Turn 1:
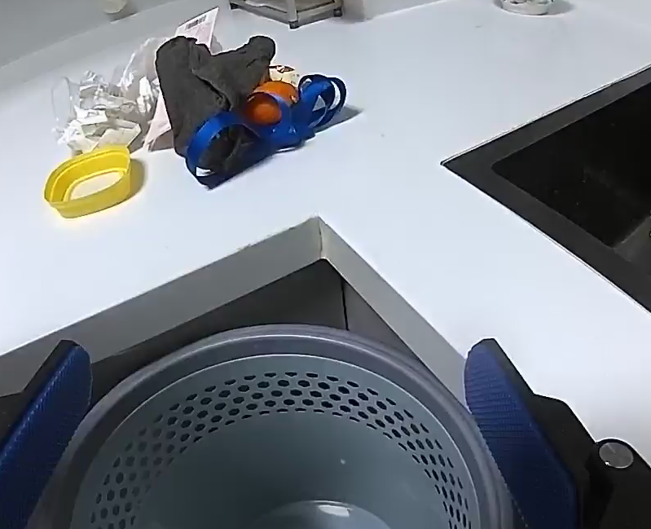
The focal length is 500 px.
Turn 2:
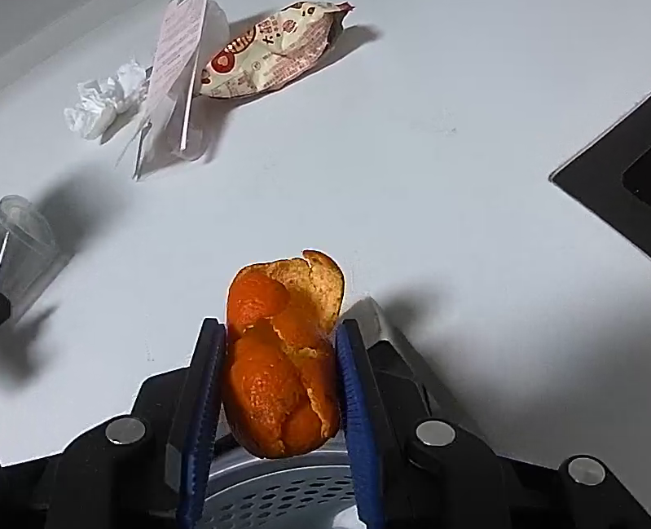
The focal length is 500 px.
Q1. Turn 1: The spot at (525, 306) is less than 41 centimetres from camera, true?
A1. Yes

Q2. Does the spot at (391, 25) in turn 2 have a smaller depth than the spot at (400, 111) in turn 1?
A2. Yes

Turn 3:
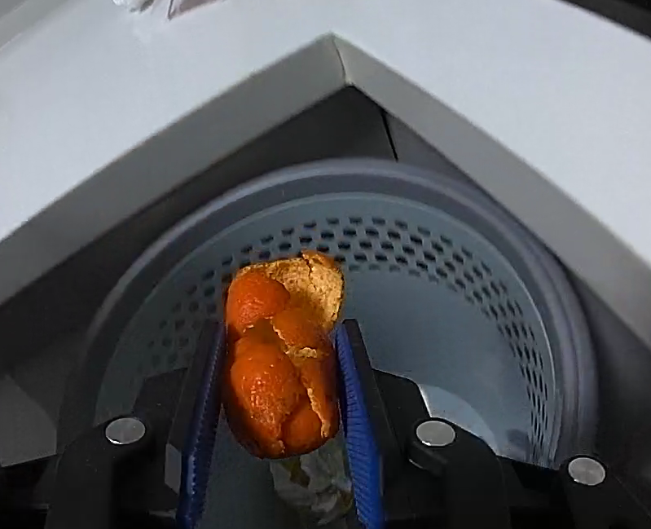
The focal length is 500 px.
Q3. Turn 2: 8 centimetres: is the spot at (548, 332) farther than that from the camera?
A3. Yes

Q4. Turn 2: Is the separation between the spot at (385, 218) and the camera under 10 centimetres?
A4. No

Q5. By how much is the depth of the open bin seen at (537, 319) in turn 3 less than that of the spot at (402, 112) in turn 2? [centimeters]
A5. 5.2

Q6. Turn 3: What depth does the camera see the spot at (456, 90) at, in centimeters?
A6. 18.9

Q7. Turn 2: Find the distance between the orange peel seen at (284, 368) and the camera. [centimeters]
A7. 10.3

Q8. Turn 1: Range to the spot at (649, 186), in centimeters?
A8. 51.2

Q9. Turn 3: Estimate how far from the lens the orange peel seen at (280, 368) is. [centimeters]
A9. 10.4

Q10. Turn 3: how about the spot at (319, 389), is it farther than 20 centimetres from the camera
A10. No

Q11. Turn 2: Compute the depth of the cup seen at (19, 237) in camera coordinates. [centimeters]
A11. 24.5

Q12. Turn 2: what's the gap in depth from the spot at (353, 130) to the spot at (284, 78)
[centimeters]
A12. 5.0

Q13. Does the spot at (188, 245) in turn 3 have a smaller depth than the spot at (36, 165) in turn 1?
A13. Yes

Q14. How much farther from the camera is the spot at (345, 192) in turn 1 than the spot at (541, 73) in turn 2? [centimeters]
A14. 7.1

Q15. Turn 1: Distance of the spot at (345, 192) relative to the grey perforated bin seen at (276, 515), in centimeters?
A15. 34.5

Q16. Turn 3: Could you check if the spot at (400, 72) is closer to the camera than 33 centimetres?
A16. Yes

